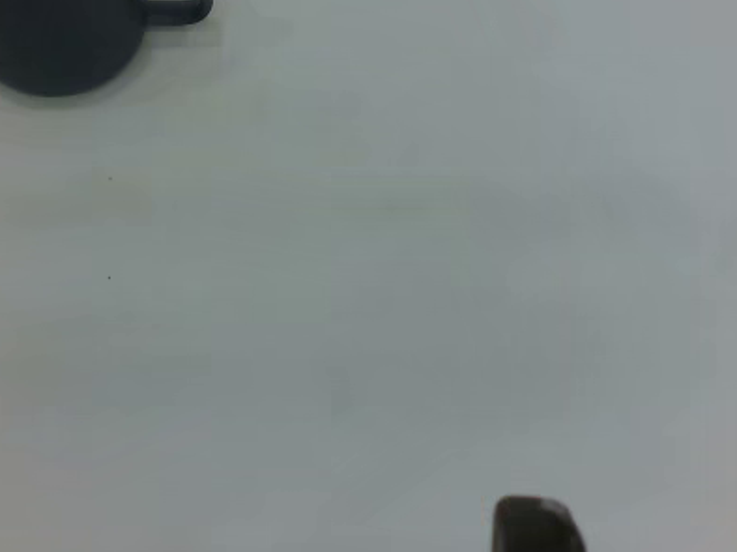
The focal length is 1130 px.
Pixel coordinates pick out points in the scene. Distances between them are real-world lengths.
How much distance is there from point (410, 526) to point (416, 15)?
0.273 metres

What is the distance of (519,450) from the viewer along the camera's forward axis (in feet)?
1.626

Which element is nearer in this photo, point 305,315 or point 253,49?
point 305,315

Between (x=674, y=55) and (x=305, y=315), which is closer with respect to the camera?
(x=305, y=315)

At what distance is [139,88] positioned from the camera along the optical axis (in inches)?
22.56

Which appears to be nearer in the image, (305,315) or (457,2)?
(305,315)

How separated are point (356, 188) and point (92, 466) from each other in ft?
0.594

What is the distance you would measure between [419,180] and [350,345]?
0.095 meters

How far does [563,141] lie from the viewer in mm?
570

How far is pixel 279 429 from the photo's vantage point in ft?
1.621

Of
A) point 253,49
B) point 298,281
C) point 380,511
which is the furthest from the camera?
point 253,49

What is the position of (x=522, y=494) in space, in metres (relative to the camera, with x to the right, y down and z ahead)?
(0.065, 0.093, 0.487)

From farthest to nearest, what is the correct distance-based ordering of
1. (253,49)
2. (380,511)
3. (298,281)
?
(253,49), (298,281), (380,511)

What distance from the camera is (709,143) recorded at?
0.573 meters

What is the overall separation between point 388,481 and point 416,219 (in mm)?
130

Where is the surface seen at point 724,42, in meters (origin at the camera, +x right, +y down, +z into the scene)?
(0.185, -0.122, 0.603)

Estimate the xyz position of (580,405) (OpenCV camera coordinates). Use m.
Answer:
(0.093, 0.057, 0.506)

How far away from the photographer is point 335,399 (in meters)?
0.502

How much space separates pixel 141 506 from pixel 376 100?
0.767ft

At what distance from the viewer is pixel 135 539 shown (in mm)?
469

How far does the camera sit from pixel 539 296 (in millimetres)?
530

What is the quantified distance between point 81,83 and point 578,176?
250 mm

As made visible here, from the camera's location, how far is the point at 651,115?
57.9cm
